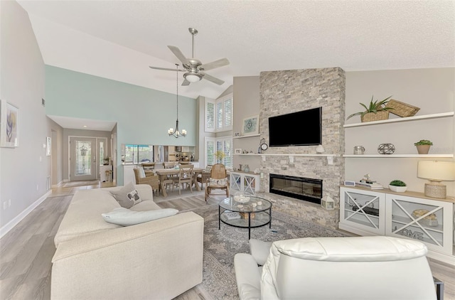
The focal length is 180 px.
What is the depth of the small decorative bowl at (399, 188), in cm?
251.2
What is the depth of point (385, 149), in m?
2.69
